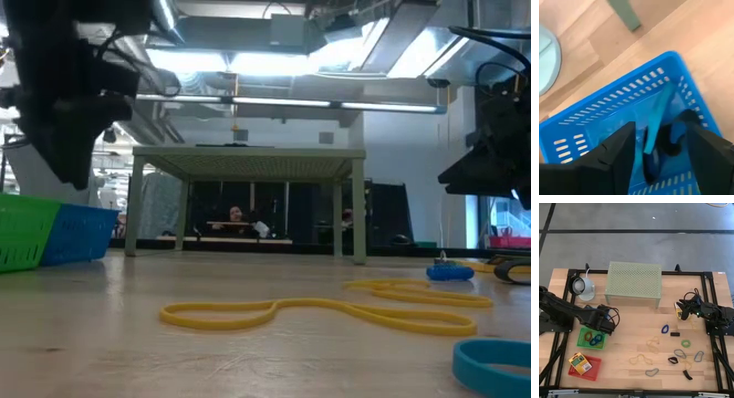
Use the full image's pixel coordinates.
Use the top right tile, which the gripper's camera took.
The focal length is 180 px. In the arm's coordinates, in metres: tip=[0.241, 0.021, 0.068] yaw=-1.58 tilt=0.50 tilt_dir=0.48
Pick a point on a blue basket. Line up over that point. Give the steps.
Blue basket: pixel (578, 137)
Spot straight below the gripper: (671, 123)
Gap right in the image ~ -0.108 m
Gap up in the image ~ -0.018 m
Image right, in the arm's axes = (cos(yaw), sin(yaw)) = (cos(-1.58), sin(-1.58)) = (-0.009, -1.000)
Image up, in the arm's axes = (-sin(yaw), cos(yaw)) = (1.000, -0.009)
Move = gap right * image right + gap up * image up = -0.108 * (-0.009, -1.000) + (-0.018) * (1.000, -0.009) = (-0.017, 0.108) m
New position = tip + move = (0.241, 0.021) + (-0.017, 0.108) = (0.224, 0.129) m
Distance to move = sqrt((-0.017)**2 + 0.108**2) = 0.109 m
Already lined up (within 0.02 m)? 0.109 >= 0.02, so no
